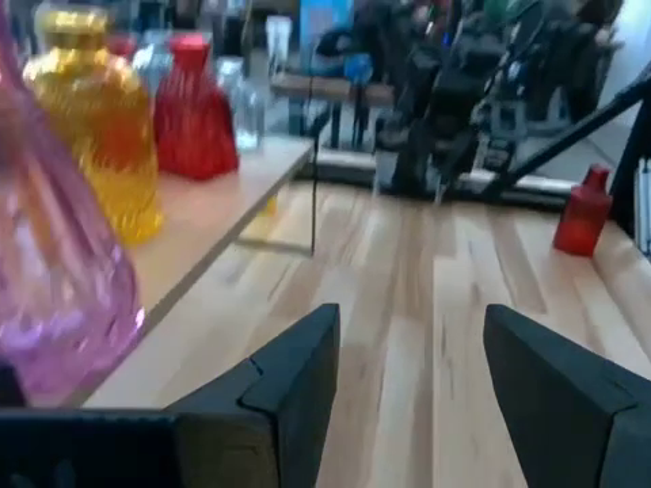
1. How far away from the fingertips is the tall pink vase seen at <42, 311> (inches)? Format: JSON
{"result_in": 5.6}
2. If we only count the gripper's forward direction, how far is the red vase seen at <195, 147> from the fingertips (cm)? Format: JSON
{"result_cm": 27.1}
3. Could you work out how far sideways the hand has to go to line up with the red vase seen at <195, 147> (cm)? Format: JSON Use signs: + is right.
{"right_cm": -16.2}
